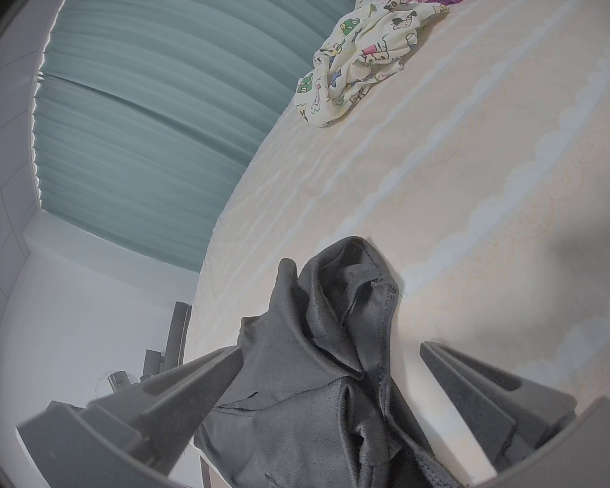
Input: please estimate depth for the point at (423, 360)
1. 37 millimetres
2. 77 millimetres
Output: 2
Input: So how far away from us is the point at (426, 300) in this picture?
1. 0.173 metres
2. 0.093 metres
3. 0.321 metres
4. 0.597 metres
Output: 2
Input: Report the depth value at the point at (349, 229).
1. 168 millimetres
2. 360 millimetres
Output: 1
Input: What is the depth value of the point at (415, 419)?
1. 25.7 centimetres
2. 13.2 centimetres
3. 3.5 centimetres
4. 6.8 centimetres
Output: 4
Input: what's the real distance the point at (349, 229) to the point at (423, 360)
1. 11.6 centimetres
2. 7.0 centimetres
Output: 1
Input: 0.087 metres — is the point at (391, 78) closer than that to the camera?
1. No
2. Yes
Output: 1
